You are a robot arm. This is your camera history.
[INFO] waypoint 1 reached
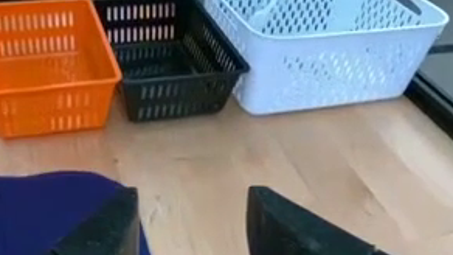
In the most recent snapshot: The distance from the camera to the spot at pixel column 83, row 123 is 0.401 metres.
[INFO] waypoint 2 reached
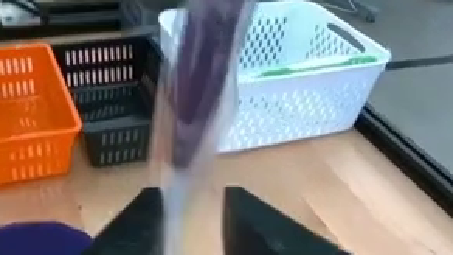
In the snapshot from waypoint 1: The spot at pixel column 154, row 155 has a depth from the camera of 0.402 metres.
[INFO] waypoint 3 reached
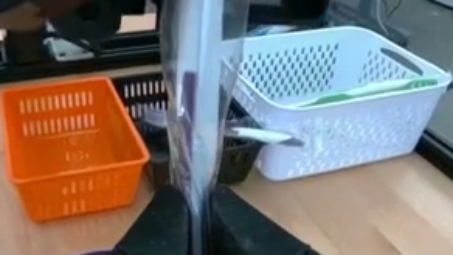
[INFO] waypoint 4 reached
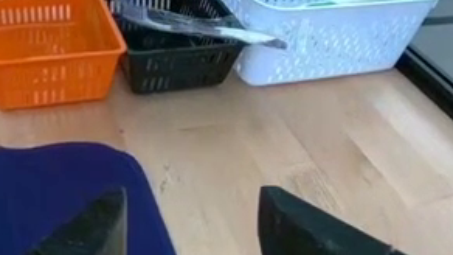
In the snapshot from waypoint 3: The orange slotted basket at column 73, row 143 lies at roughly 0.499 metres from the camera.
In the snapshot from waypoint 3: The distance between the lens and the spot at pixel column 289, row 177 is 0.484 metres.
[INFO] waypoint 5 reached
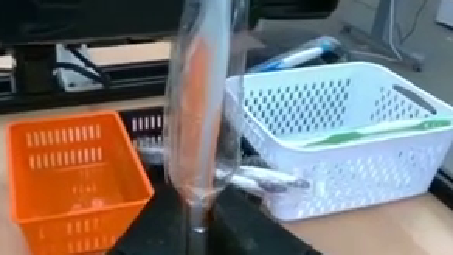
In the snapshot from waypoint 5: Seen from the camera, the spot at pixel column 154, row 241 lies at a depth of 0.076 metres.
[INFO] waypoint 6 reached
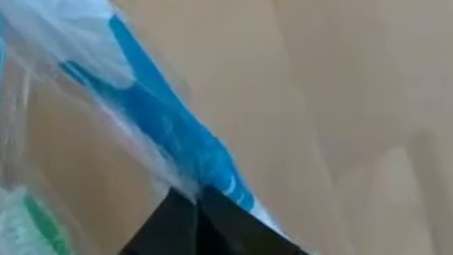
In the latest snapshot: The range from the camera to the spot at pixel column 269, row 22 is 0.166 metres.
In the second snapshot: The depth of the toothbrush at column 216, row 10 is 0.094 metres.
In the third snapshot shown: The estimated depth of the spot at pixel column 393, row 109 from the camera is 0.484 metres.
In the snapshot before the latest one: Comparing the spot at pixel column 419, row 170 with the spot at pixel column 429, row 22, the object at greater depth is the spot at pixel column 429, row 22.
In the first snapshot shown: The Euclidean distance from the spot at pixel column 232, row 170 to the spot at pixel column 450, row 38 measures 2.549 metres.
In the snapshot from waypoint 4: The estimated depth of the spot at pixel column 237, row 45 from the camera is 0.423 metres.
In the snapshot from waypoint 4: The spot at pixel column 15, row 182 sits 0.327 metres from the camera.
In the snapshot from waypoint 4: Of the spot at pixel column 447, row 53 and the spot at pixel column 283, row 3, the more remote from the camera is the spot at pixel column 447, row 53.
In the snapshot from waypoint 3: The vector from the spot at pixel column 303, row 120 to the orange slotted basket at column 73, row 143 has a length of 0.229 metres.
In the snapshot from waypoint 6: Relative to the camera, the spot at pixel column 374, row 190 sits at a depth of 0.182 metres.
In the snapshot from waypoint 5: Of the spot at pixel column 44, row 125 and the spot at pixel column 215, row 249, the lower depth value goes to the spot at pixel column 215, row 249.
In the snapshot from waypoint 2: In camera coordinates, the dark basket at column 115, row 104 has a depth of 0.517 metres.
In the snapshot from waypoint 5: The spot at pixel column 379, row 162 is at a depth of 0.470 metres.
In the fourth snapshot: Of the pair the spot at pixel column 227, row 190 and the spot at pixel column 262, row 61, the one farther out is the spot at pixel column 262, row 61.
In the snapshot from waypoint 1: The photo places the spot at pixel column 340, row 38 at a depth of 0.427 metres.
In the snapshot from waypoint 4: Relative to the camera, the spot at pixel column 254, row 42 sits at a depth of 0.417 metres.
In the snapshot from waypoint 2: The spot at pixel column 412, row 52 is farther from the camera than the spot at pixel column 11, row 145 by 2.454 metres.
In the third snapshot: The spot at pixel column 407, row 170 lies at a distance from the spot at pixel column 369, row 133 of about 0.065 metres.
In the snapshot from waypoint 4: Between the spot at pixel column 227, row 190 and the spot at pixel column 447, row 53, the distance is 2.313 metres.
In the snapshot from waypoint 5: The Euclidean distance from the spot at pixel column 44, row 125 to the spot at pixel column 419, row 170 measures 0.362 metres.
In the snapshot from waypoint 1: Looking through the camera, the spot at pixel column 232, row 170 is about 0.404 metres away.
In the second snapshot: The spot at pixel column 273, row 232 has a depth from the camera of 0.083 metres.
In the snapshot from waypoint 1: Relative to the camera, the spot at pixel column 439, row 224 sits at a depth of 0.394 metres.
